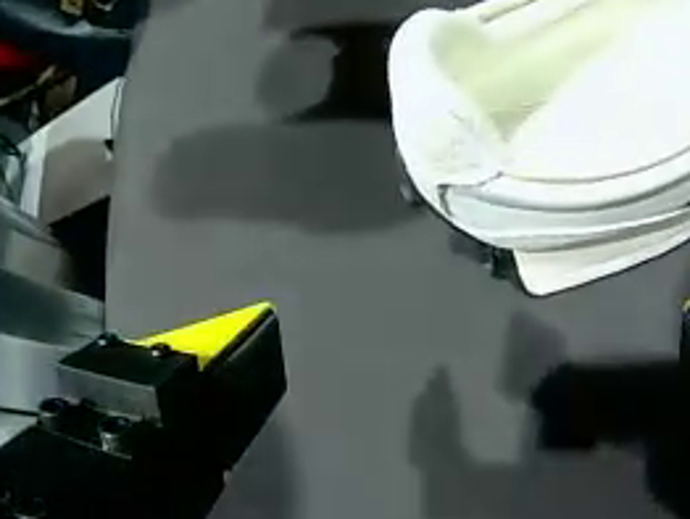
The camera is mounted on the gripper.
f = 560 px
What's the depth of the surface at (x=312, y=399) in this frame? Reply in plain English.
26.9 centimeters.
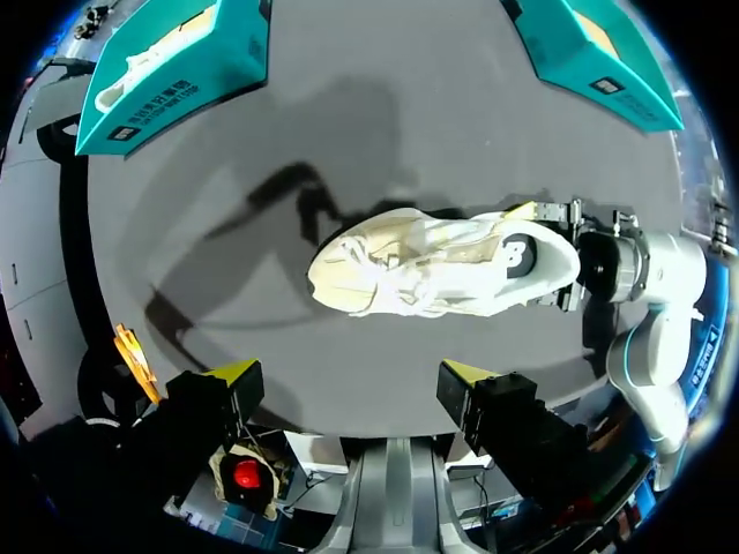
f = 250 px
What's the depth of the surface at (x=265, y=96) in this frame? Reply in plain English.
24.6 centimeters.
